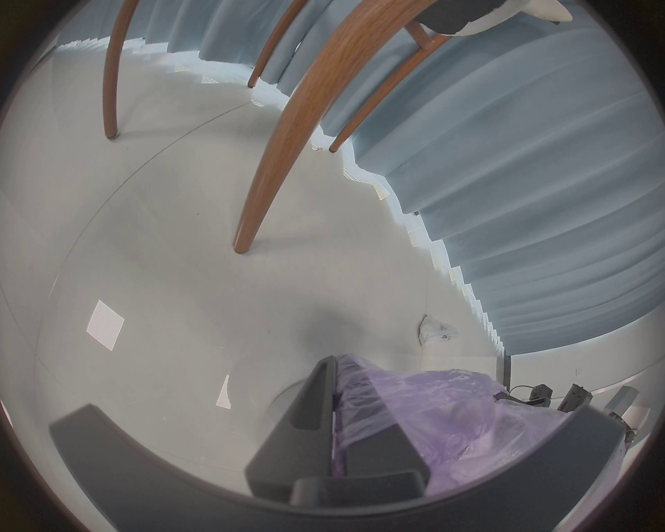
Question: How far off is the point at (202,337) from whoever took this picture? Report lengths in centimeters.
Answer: 20.5 cm from the camera.

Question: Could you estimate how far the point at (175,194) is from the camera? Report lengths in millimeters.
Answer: It's roughly 221 mm from the lens.

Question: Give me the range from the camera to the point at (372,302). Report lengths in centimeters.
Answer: 41.5 cm from the camera.

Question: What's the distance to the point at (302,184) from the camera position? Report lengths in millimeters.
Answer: Close to 388 mm.

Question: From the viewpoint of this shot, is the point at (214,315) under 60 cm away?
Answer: Yes.

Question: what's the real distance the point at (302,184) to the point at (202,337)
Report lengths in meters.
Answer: I get 0.357 m.

